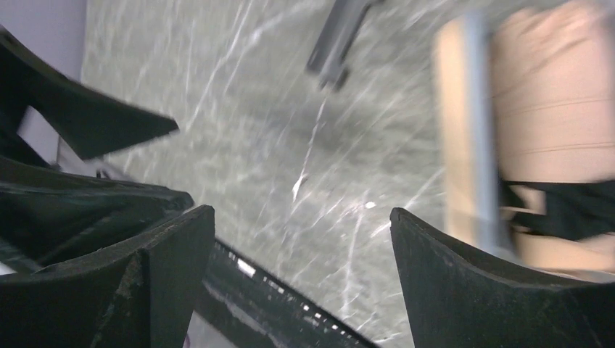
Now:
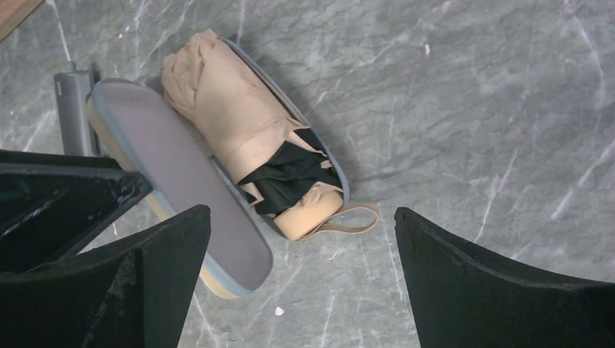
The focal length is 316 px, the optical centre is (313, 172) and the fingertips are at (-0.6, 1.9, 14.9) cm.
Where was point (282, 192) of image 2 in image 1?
[568, 219]
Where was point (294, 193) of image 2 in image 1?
[585, 227]
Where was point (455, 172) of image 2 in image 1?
out of view
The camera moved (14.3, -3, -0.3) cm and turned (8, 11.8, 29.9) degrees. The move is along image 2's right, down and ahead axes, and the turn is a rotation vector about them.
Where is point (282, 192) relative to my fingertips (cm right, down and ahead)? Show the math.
In image 1: (568, 219)
Lens distortion: small
Without the rotation = (568, 219) rotated by (-8, -11.8, -29.9) degrees = (479, 151)
Shift in x = 479 - 282 = 197 px
Pixels from centre = 479 - 313 = 166 px
Depth = (focal length · move right - pixels from centre · move ahead) / shift = (316 · 14.3 - 166 · (-0.3)) / 197 = (4518.8 - (-49.8)) / 197 = 4568.6 / 197 = 23.2 cm
Right of the camera = (x - centre x) · depth / focal length = (282 - 313) · 23.2 / 316 = -2.3 cm
Down from the camera = (y - centre y) · depth / focal length = (192 - 172) · 23.2 / 316 = 1.5 cm
From the fingertips = (right, down, depth) - fingertips = (-2.3, 1.5, 23.2) - (-0.6, 1.9, 14.9) = (-1.7, -0.4, 8.3) cm
Between the fingers? no
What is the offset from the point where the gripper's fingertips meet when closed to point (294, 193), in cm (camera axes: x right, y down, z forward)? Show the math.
In image 1: (585, 227)
Lens distortion: small
Without the rotation = (585, 227) rotated by (-8, -11.8, -29.9) degrees = (493, 150)
Shift in x = 493 - 294 = 199 px
Pixels from centre = 493 - 313 = 180 px
Depth = (focal length · move right - pixels from centre · move ahead) / shift = (316 · 14.3 - 180 · (-0.3)) / 199 = (4518.8 - (-54)) / 199 = 4572.8 / 199 = 23.0 cm
Right of the camera = (x - centre x) · depth / focal length = (294 - 313) · 23.0 / 316 = -1.4 cm
Down from the camera = (y - centre y) · depth / focal length = (193 - 172) · 23.0 / 316 = 1.5 cm
From the fingertips = (right, down, depth) - fingertips = (-1.4, 1.5, 23.0) - (-0.6, 1.9, 14.9) = (-0.8, -0.4, 8.1) cm
Between the fingers? no
